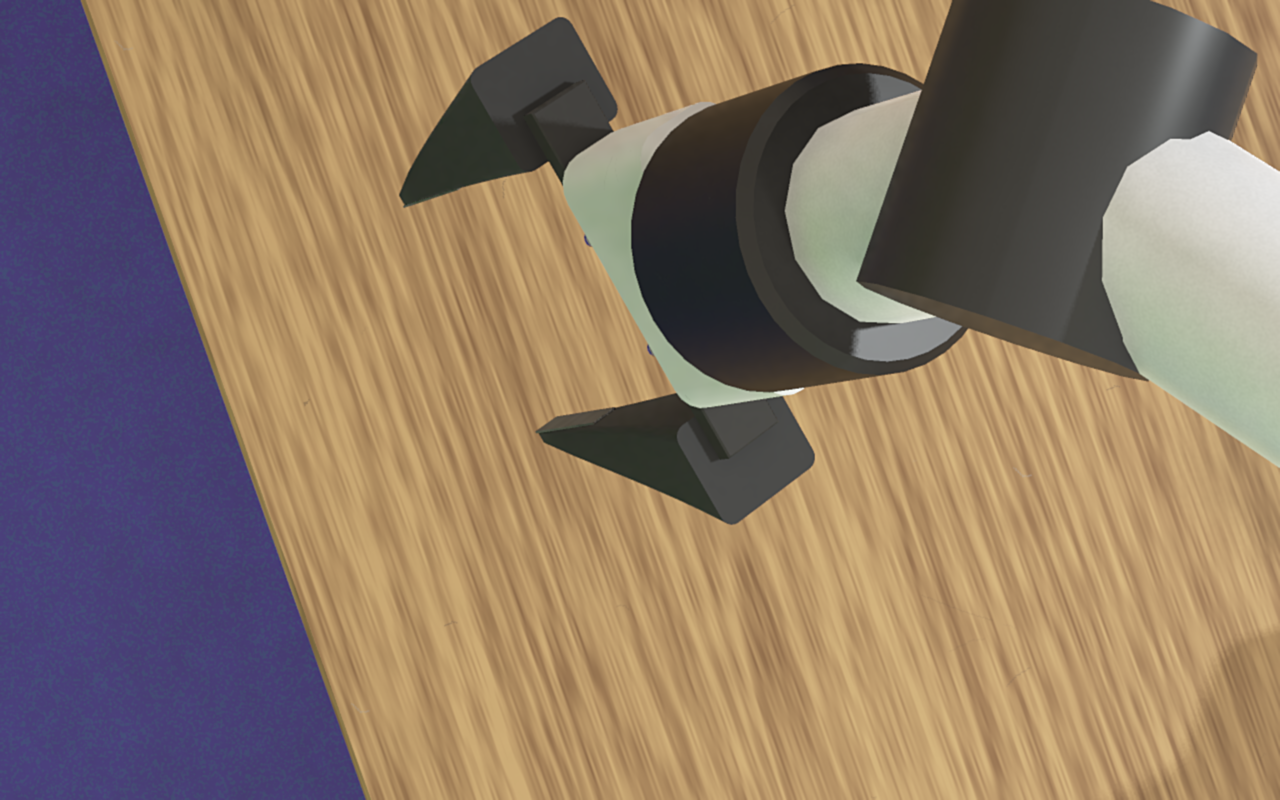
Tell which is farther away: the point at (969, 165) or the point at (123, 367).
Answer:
the point at (123, 367)
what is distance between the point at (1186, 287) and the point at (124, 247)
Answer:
1186 mm
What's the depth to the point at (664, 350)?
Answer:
778 mm
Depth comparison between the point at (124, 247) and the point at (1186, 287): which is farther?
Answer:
the point at (124, 247)
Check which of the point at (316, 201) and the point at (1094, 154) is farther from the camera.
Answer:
the point at (316, 201)
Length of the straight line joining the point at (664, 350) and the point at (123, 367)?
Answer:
979 mm
